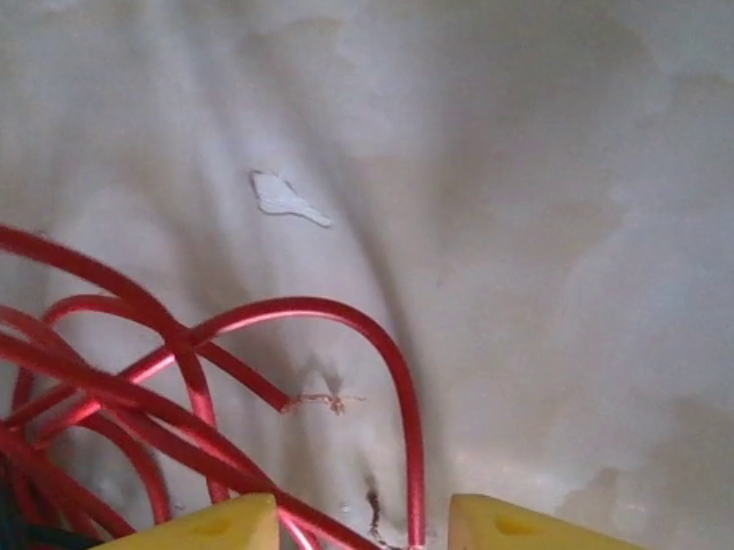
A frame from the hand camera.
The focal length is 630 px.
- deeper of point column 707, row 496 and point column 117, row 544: point column 707, row 496
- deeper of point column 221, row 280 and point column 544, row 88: point column 221, row 280
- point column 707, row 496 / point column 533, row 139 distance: 65 mm
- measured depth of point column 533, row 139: 98 mm
